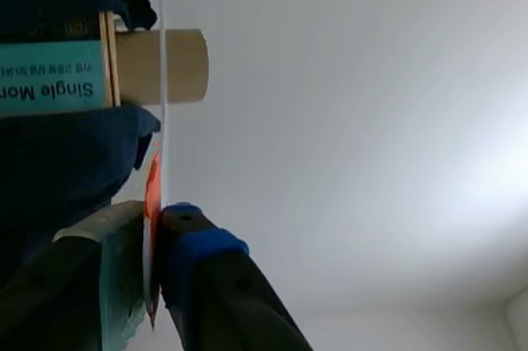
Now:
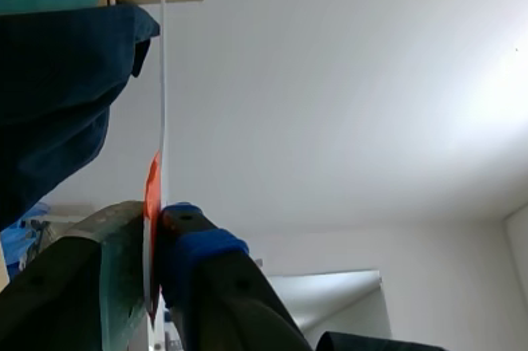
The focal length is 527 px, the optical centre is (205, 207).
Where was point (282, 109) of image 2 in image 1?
[278, 196]
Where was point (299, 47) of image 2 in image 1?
[293, 139]
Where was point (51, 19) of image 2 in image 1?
[60, 120]
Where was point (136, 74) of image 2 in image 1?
[137, 166]
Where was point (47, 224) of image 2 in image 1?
hidden
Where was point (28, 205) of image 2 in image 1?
hidden
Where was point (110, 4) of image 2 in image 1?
[115, 106]
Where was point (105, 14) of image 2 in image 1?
[110, 113]
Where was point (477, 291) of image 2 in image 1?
out of view
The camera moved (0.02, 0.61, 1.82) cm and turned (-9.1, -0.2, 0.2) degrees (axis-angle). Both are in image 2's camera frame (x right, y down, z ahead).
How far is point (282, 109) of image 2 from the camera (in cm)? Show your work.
Same point in image 1: (278, 196)
Lens distortion: small
Corrected for the turn = (278, 196) rotated by (9.1, 0.2, -0.2) degrees = (281, 111)
Shift in y = 111 - 109 = 2 px, too small to triangulate
Depth: about 151.0 cm
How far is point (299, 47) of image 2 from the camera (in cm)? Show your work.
Same point in image 1: (293, 139)
Lens distortion: small
Corrected for the turn = (293, 139) rotated by (9.1, 0.2, -0.2) degrees = (298, 51)
Shift in y = 51 - 47 = 4 px, too small to triangulate
Depth: about 125.4 cm
